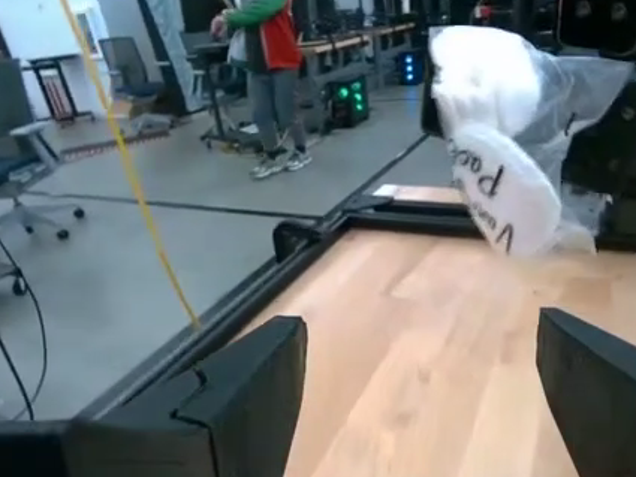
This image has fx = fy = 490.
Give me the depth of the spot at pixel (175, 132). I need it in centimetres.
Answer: It's roughly 576 cm from the lens.
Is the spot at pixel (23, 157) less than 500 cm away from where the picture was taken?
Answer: yes
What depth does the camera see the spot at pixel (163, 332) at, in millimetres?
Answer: Around 2128 mm.
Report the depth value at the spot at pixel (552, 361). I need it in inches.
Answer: Maybe 4 in.
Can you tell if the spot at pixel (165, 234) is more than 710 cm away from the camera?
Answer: no
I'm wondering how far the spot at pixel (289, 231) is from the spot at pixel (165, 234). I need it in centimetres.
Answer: Somewhere around 264 cm.
